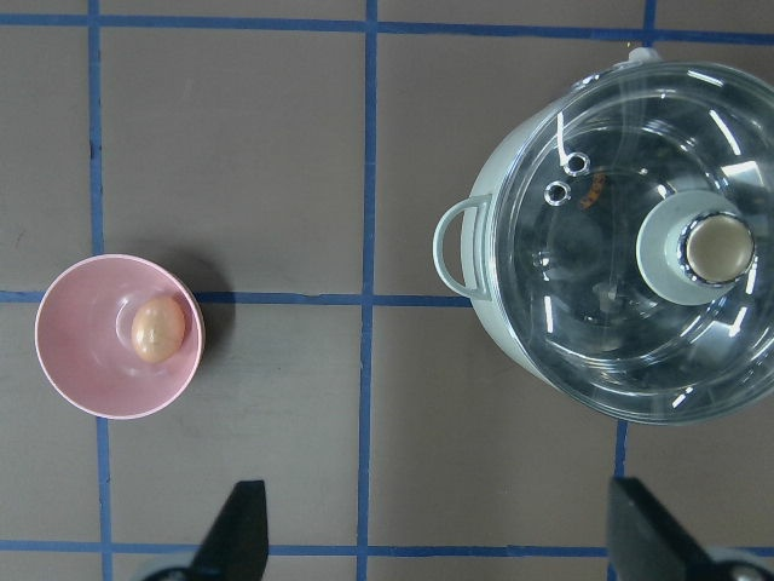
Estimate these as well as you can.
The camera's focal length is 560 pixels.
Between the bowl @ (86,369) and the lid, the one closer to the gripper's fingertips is the lid.
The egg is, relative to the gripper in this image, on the left.
